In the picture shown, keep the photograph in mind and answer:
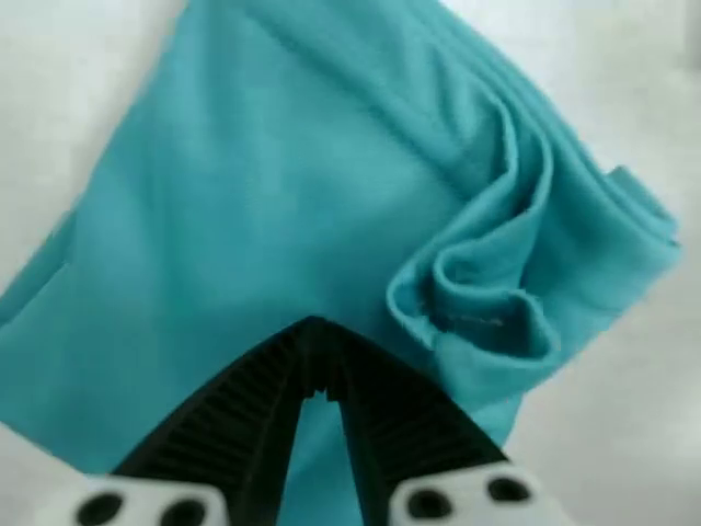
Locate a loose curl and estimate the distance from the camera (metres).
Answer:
(482,297), 0.129 metres

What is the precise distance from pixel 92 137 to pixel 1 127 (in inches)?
1.07

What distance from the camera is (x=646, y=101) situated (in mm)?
142

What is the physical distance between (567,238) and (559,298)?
0.055ft

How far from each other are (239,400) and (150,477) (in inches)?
0.85

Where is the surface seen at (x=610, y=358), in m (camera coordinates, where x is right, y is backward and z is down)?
(0.091, -0.173, 0.034)

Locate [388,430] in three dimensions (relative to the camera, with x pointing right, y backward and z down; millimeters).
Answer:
(7, -90, 30)

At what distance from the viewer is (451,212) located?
0.141 m

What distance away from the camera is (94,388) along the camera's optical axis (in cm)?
16.0

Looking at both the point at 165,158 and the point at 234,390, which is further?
the point at 165,158

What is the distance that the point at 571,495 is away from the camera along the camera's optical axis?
0.195m

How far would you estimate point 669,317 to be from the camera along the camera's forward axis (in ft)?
0.547

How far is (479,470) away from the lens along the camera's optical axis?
7.9cm

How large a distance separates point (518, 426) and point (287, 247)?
0.363 ft

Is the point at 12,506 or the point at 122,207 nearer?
the point at 122,207

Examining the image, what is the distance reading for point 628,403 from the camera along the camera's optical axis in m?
0.180

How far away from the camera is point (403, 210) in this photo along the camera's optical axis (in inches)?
5.60
